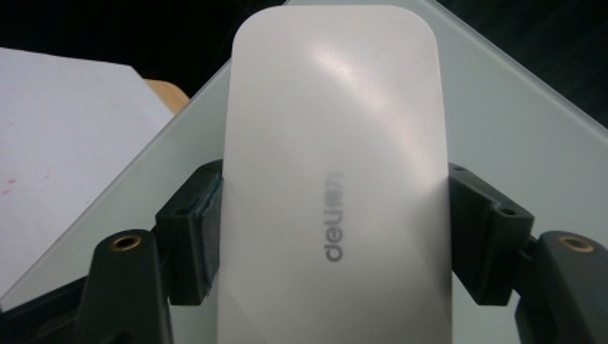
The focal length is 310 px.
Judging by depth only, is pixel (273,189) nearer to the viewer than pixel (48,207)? yes
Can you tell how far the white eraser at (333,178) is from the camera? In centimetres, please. 8.6 cm
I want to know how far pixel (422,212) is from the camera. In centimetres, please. 8.4 cm
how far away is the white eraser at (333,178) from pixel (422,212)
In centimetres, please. 2.6 cm
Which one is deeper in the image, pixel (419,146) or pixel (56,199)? pixel (56,199)
